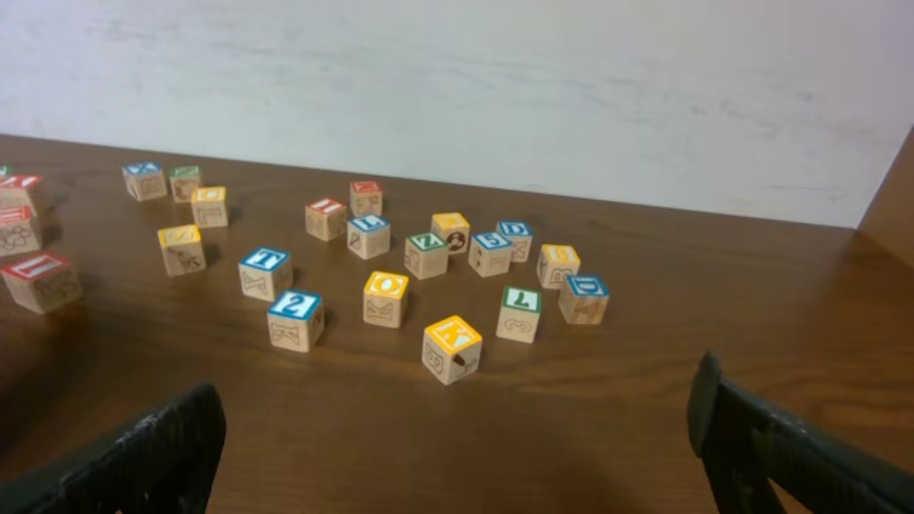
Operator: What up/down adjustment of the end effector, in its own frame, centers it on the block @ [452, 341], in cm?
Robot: The gripper should go 11 cm down.
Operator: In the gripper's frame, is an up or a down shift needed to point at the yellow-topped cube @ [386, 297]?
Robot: Move the gripper down.
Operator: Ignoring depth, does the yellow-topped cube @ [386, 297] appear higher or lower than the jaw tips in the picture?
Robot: In the picture, the yellow-topped cube @ [386, 297] appears higher than the jaw tips.
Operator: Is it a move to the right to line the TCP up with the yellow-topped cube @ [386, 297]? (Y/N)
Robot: N
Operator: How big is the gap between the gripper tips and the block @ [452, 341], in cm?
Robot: I estimate 22 cm.
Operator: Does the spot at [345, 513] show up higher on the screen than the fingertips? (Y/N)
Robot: N.
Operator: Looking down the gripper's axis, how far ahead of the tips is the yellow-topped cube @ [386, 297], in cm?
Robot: Around 23 cm forward.
